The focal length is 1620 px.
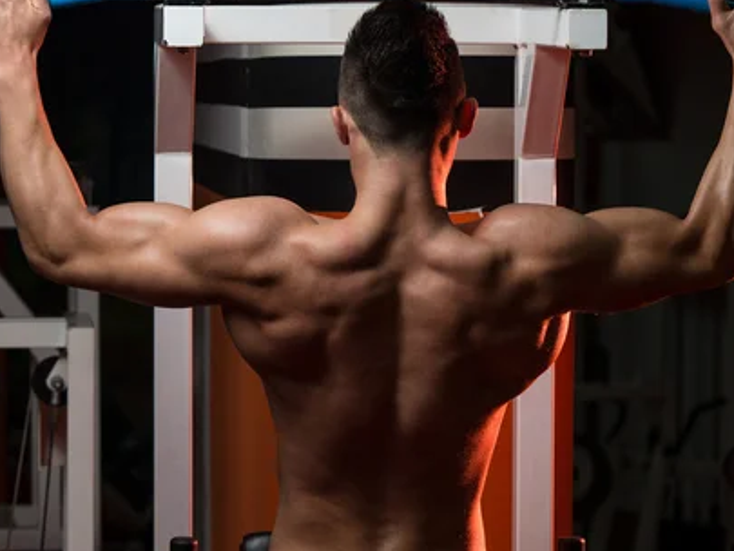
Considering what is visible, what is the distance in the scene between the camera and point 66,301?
16.3ft

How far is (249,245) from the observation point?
2.12 meters

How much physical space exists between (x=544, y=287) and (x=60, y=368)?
6.41 feet

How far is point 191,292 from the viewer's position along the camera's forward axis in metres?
2.14

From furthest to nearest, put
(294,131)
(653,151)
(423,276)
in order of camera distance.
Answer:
1. (653,151)
2. (294,131)
3. (423,276)

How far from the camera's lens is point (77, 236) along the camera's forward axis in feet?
7.02

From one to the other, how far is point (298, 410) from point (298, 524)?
17 cm

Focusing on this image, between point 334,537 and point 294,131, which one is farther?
point 294,131

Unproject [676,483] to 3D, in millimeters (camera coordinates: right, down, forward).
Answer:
(1006, 674, 5265)

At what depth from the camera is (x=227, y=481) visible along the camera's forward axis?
3.61m

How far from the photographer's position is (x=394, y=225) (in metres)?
2.14

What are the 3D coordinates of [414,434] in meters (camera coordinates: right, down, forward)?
(0.06, 0.22, 2.21)

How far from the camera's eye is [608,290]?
221 cm

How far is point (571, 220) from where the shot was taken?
7.19ft

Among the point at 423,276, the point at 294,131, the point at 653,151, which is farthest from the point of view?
the point at 653,151

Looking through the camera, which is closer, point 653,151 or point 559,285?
point 559,285

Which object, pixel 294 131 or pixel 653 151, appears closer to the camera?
pixel 294 131

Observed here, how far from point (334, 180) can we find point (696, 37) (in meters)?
2.11

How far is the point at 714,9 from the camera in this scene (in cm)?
233

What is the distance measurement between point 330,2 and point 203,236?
610 mm

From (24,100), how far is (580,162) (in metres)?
3.08

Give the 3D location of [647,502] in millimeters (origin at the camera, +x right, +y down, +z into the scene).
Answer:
(882, 714, 5091)

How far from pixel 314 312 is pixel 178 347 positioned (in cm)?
64
